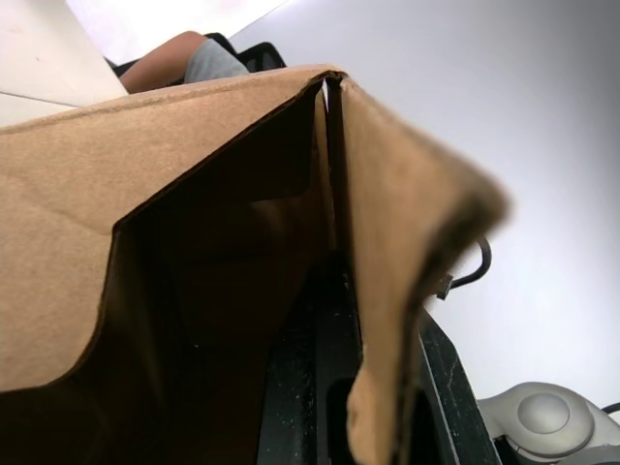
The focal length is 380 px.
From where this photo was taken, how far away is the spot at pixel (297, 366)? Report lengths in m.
about 0.061 m
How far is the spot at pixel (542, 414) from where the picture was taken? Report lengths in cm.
about 29.8 cm
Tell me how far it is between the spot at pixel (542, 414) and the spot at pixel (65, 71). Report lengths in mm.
about 601 mm
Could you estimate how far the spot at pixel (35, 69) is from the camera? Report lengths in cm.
about 39.2 cm
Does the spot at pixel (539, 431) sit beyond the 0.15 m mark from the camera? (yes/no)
yes
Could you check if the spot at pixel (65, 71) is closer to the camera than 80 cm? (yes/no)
yes
